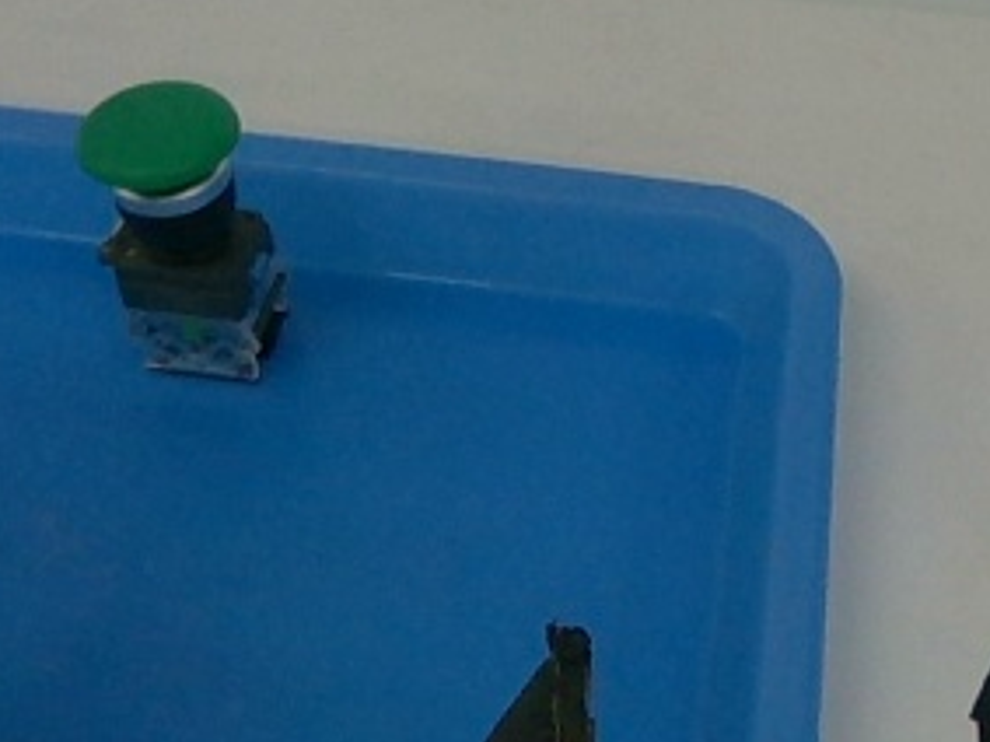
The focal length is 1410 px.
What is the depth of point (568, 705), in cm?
9.0
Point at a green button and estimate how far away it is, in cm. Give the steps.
Position in the image: (162, 134)
Edges: (82, 138), (236, 138)
Size in pixels = 236 - 82 = 154 px
Actual size ≈ 3.7 cm
Distance = focal length * actual size / size in pixels = 1410 * 3.7 / 154 = 33.9 cm
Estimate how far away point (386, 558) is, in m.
0.348
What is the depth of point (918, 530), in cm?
36.1
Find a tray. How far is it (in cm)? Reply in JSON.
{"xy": [117, 659], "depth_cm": 32.7}
